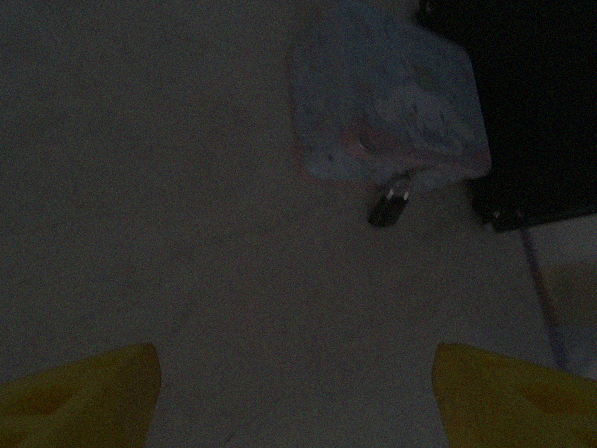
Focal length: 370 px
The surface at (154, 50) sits 263 mm from the camera.
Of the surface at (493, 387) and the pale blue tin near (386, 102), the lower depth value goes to the surface at (493, 387).
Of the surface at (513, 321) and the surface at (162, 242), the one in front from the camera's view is the surface at (162, 242).
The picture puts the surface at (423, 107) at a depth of 299 mm.
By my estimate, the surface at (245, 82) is 300 mm from the camera.
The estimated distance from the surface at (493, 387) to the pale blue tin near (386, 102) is 243 mm.
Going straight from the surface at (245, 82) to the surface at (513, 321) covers 410 mm.
